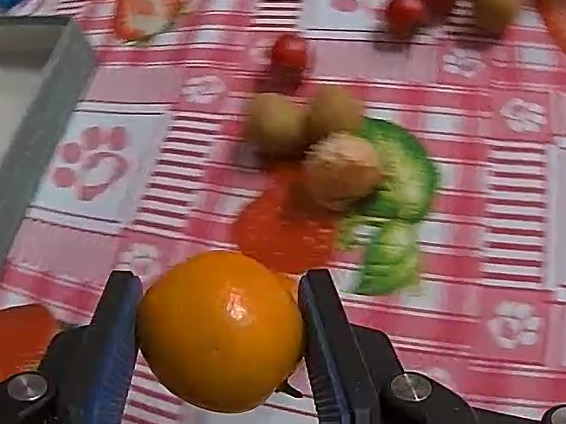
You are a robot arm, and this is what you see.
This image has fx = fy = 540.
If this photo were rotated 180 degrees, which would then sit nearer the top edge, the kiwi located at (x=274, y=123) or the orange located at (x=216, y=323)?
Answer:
the orange
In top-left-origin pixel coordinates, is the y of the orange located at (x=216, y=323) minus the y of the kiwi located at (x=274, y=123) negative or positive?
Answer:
positive
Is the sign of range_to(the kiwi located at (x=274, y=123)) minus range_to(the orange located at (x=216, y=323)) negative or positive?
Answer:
positive
